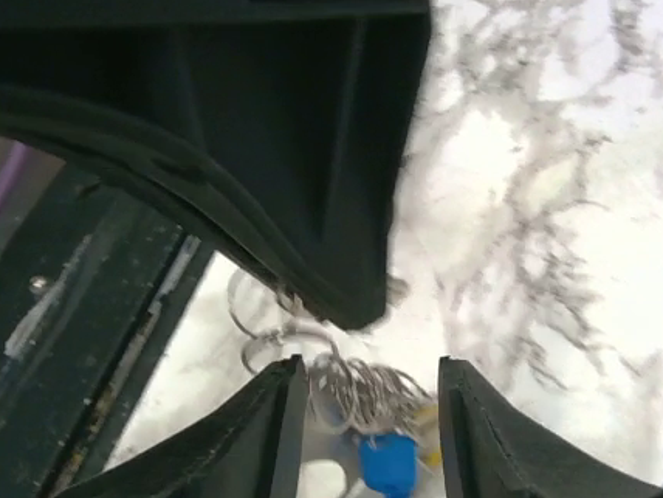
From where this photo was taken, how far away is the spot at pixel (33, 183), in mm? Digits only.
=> 474
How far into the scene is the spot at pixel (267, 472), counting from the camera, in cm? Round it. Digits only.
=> 10
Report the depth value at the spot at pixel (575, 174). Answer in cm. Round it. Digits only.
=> 35
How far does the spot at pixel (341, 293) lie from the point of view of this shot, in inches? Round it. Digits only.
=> 6
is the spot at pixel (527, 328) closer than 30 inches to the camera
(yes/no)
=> Yes
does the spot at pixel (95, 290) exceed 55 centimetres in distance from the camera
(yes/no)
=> No
